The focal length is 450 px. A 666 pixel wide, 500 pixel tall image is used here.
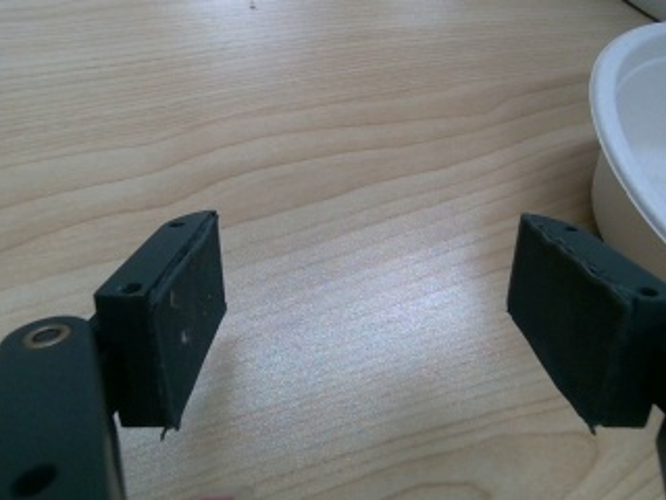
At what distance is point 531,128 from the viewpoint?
0.623 feet

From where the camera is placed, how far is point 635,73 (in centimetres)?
15.5

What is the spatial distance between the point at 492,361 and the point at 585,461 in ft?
0.116

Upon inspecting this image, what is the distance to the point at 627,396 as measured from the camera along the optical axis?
0.241 ft

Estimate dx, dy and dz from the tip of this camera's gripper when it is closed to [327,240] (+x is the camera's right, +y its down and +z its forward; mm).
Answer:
(-8, 1, 41)

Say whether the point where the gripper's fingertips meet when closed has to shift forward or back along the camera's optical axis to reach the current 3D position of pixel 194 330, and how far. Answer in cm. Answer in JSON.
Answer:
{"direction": "back", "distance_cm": 2.0}

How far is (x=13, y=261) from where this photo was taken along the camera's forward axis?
0.430ft

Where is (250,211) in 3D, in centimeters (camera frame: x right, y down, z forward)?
(-2.7, -1.3, 15.0)

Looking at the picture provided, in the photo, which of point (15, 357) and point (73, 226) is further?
point (73, 226)

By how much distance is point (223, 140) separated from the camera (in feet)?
0.538

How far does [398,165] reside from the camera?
6.66 inches

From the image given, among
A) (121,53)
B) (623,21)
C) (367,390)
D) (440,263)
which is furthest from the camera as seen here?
(623,21)

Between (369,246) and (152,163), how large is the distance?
7.9cm

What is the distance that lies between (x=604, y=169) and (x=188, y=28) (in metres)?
0.172

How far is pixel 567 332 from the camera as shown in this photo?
83 millimetres

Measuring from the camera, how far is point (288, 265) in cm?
14.2

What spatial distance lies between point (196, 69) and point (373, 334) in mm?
127

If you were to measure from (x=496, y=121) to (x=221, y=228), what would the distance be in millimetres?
123

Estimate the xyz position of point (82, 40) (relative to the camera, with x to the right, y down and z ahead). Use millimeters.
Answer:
(-100, -84, 181)

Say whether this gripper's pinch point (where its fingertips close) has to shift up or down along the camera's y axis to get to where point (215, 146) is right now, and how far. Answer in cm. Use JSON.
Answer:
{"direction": "up", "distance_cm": 3.2}

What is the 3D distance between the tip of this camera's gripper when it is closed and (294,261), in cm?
4.1

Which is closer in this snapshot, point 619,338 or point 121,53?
point 619,338

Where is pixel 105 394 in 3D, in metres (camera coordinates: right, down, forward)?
(-0.032, 0.020, 0.063)

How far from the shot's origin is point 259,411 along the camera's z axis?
11.9cm

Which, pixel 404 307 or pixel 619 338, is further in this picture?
pixel 404 307

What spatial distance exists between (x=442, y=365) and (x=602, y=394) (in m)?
0.060

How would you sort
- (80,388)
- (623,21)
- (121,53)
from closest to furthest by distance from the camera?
1. (80,388)
2. (121,53)
3. (623,21)
